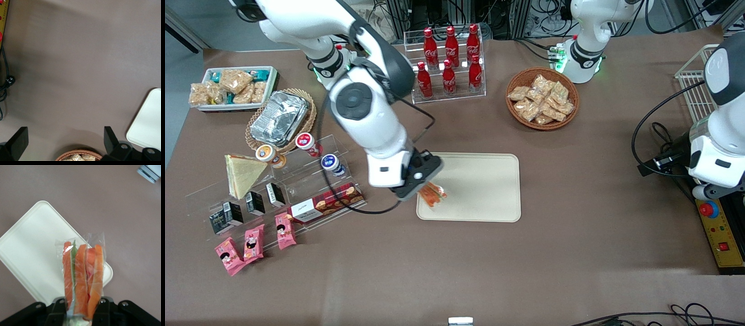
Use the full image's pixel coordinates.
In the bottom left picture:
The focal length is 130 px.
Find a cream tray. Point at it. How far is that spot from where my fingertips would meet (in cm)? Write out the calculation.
Where the fingertips would meet: pixel (85, 290), depth ≈ 15.5 cm
Cream tray: pixel (29, 252), depth ≈ 46.4 cm
Ahead = object depth - fingertip depth = 46.4 - 15.5 = 30.9 cm
Right of the fingertips ≈ -22.3 cm
Down from the fingertips ≈ -2.9 cm
Straight-line distance = sqrt(ahead^2 + right^2 + down^2) = sqrt(30.9^2 + (-22.3)^2 + (-2.9)^2) = 38.2 cm
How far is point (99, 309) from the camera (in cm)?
9.6
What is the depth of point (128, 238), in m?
0.46
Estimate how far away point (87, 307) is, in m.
0.10
